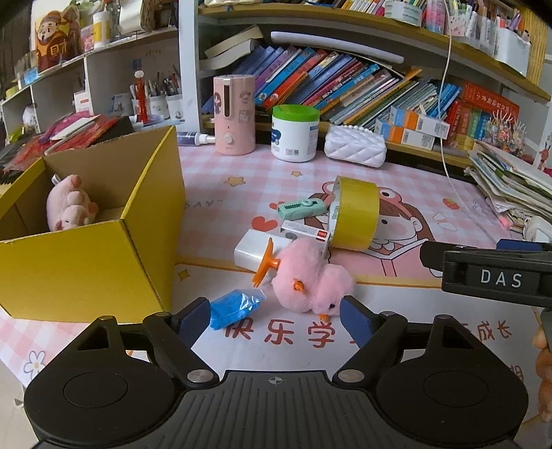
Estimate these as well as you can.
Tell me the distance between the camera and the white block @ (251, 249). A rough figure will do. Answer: 26 centimeters
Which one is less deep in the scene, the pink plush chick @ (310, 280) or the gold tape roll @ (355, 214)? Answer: the pink plush chick
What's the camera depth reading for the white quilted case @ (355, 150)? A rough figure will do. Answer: 46 centimeters
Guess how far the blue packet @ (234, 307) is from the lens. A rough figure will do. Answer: 20 centimeters
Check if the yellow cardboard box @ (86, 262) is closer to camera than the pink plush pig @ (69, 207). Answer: yes
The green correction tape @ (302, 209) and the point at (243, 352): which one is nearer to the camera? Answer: the point at (243, 352)
